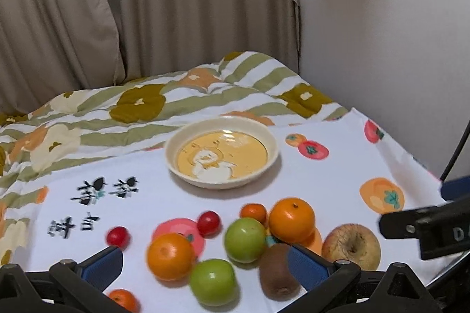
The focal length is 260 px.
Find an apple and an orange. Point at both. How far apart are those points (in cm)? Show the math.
Apple: at (244, 236), depth ≈ 28.7 cm
Orange: at (171, 255), depth ≈ 28.4 cm
Difference in the image plane ≈ 8.5 cm
Depth difference = 28.7 - 28.4 = 0.3 cm
Total distance = sqrt(difference in the image plane^2 + depth difference^2) = sqrt(8.5^2 + 0.3^2) = 8.5 cm
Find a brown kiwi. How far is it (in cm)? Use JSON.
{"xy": [279, 285], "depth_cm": 25.3}
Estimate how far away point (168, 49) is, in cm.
129.2
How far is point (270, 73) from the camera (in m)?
1.079
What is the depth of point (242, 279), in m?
0.295
